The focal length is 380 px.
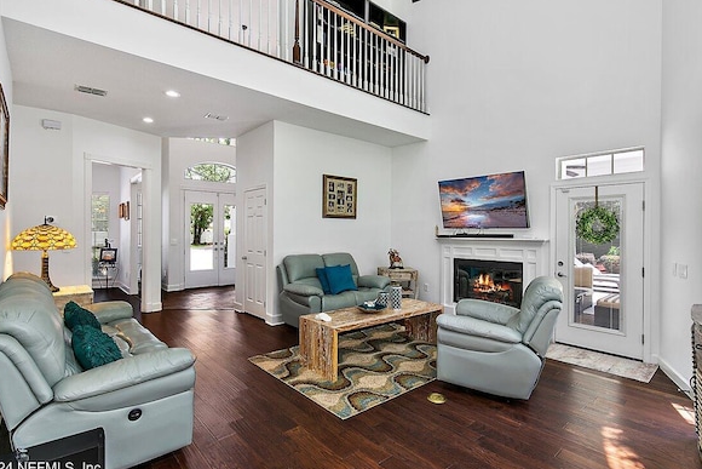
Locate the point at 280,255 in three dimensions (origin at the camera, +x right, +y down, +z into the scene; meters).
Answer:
(-1.02, 0.30, 5.54)

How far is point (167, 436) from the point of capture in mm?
2286

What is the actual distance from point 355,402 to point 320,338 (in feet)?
2.50

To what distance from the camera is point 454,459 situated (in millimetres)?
2374

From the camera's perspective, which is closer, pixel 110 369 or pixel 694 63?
pixel 110 369

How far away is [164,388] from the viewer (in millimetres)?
2239

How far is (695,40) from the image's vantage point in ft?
10.9

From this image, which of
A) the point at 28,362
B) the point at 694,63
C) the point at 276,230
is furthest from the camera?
the point at 276,230

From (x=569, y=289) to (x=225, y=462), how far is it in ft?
14.0

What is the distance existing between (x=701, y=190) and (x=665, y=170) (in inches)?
32.5

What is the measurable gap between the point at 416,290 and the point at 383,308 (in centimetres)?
239

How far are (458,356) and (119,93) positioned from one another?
4539mm

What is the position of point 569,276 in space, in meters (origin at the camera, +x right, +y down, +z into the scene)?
(2.69, 0.52, 4.71)

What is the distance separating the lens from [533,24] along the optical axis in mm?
5143

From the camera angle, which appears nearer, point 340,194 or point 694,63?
point 694,63

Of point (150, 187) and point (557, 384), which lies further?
point (150, 187)

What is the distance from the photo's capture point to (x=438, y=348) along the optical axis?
3438 millimetres

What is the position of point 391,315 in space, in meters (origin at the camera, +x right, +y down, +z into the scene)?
(0.42, 0.85, 4.02)

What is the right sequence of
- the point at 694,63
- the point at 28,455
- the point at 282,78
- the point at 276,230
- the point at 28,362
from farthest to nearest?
the point at 276,230
the point at 282,78
the point at 694,63
the point at 28,362
the point at 28,455

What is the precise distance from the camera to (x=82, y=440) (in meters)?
1.75

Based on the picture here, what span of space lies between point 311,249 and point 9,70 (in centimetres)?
388

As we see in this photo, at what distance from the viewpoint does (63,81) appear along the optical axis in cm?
403

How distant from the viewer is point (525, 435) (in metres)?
2.64
